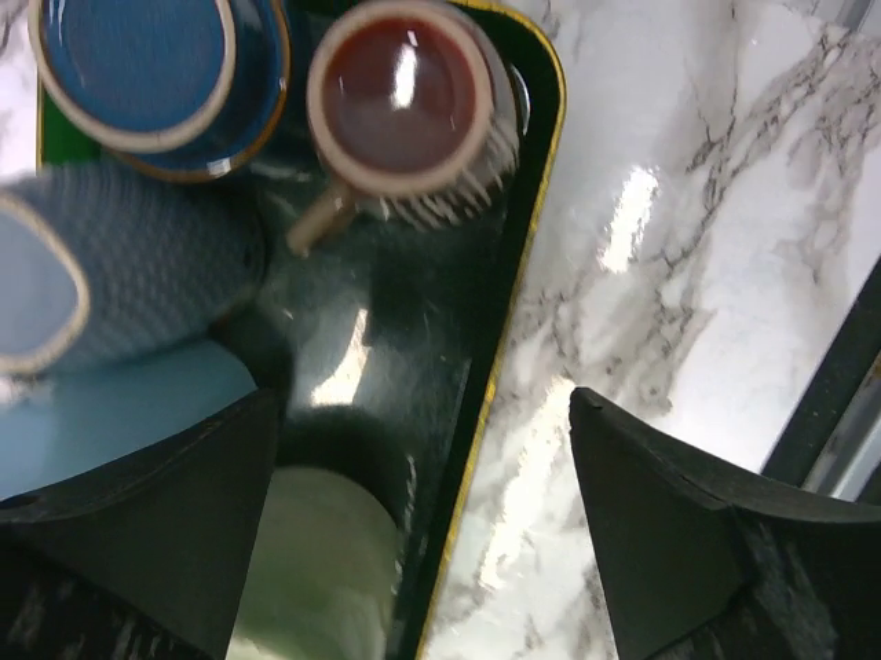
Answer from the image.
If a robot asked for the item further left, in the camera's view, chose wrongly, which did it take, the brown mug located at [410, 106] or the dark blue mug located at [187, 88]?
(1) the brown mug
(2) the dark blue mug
1

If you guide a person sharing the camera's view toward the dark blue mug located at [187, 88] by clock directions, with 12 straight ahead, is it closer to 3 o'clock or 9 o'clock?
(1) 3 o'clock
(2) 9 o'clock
2

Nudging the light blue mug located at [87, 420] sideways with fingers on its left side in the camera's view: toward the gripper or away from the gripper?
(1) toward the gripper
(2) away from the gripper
1

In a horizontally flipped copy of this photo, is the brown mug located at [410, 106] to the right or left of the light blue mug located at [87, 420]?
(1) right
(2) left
2

